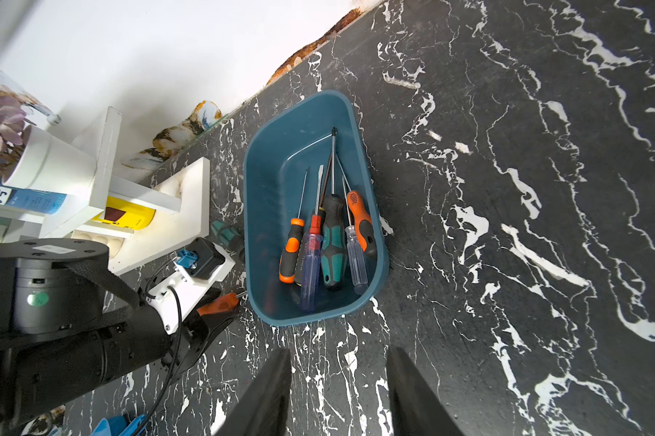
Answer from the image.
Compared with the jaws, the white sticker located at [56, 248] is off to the left.
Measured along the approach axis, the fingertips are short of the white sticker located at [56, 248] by 4.5 inches.
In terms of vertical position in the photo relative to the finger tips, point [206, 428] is further down.
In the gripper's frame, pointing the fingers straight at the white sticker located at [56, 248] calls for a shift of 9.7 inches to the left and 1.0 inches down.
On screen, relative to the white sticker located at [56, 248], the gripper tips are lower.
